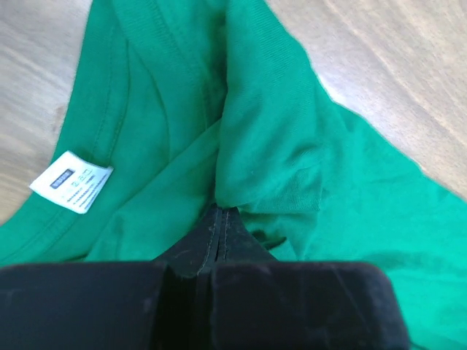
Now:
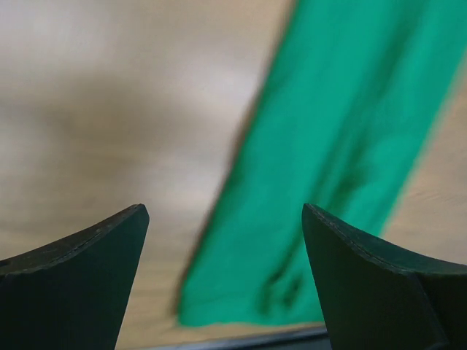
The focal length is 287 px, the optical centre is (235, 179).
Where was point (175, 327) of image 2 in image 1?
out of view
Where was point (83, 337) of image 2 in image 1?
on the gripper
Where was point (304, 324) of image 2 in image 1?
out of view
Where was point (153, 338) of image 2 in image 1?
out of view
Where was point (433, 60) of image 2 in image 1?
out of view
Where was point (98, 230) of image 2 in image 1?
on the gripper
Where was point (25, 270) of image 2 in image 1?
on the gripper
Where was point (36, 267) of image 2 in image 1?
on the gripper
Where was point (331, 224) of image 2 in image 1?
on the gripper
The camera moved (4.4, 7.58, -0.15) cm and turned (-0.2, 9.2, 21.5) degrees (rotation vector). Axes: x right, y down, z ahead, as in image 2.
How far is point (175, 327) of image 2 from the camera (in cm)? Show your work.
In image 1: out of view, so can't triangulate
Depth ≈ 25.3 cm
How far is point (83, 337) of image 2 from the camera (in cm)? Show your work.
In image 1: it moves with the camera, so can't triangulate
Depth ≈ 8.9 cm
